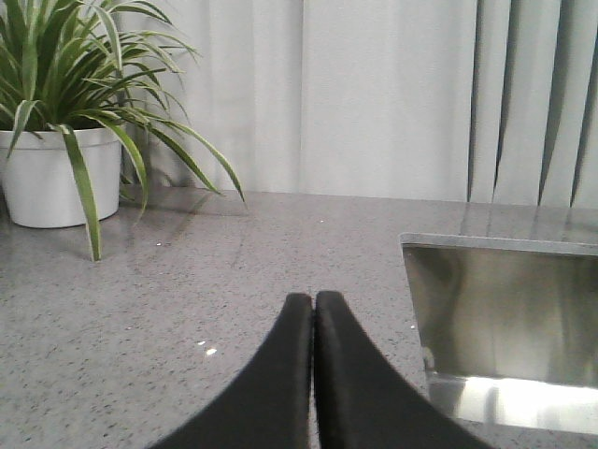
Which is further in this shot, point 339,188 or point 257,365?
point 339,188

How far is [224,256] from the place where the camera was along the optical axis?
52.9 centimetres

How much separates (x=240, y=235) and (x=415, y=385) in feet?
1.074

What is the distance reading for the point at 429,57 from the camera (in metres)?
0.713

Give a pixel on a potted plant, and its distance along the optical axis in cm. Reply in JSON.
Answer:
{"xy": [62, 141], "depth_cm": 56.1}

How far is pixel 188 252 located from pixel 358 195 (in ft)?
1.145

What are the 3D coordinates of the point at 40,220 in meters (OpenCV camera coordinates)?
(-0.319, 0.019, 0.602)

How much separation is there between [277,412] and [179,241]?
520mm

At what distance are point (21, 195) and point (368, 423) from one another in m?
0.634

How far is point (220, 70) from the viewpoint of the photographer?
30.73 inches

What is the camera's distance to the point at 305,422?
6.6 centimetres

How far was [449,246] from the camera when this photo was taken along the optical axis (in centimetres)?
60.9

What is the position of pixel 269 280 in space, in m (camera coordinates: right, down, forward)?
(-0.019, 0.076, 0.469)

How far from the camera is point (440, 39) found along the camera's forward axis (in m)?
0.703

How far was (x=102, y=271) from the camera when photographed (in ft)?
1.591

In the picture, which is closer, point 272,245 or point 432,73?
point 272,245

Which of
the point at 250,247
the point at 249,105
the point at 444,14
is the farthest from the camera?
the point at 249,105

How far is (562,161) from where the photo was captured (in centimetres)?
71.8
